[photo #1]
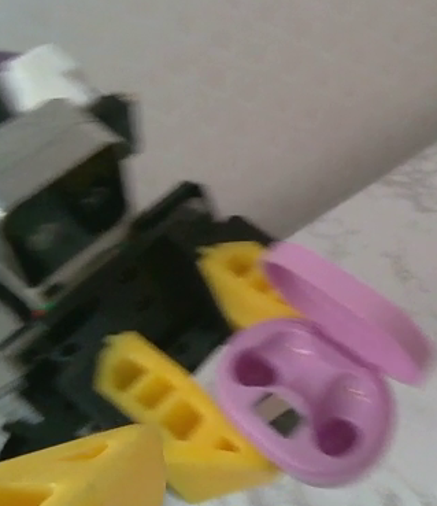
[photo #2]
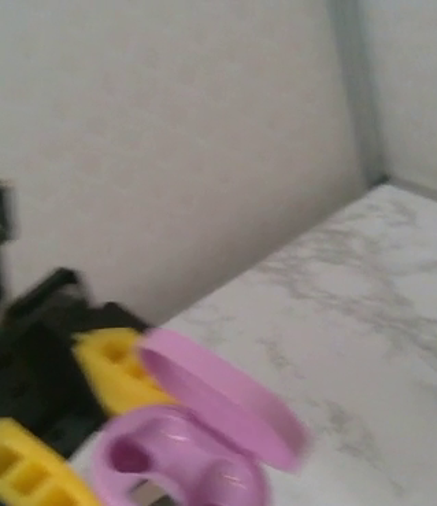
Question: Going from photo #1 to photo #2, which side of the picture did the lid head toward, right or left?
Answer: Left

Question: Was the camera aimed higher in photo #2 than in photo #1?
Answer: Yes

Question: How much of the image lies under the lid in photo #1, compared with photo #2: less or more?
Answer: More

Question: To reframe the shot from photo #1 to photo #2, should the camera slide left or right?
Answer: Right

